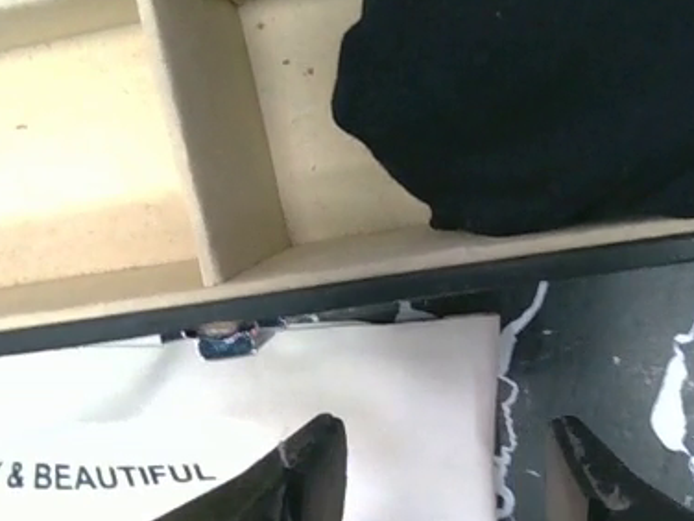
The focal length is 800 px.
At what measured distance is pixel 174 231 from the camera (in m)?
0.209

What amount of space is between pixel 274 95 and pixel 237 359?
0.226 ft

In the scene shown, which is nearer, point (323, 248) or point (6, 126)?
point (323, 248)

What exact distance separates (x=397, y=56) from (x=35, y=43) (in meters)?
0.101

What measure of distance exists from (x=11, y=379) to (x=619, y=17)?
188 millimetres

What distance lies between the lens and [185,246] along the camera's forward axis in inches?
8.24

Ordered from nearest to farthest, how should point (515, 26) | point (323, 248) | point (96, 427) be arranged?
point (515, 26) → point (323, 248) → point (96, 427)

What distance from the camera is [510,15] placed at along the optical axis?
0.446ft

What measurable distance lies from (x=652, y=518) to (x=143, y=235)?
0.511ft

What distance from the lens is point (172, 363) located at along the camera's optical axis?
8.75 inches

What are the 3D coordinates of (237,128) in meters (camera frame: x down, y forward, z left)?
(-0.028, 0.181, 0.023)

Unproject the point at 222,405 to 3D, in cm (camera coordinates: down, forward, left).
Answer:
(3.9, 22.1, 3.3)

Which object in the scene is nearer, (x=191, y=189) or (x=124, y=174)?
(x=191, y=189)

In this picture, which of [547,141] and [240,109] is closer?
[547,141]

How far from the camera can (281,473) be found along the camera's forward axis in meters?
0.112

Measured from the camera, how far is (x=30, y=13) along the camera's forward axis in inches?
6.68

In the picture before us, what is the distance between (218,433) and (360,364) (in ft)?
0.150

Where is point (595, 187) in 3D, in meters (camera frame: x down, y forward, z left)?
(-0.013, 0.136, -0.043)

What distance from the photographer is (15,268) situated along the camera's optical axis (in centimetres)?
22.3

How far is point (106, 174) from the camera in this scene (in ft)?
0.692

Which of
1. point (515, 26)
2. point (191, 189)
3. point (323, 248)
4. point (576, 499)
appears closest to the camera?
point (576, 499)

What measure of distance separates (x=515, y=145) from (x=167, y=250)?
0.339 ft

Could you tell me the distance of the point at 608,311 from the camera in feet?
0.619
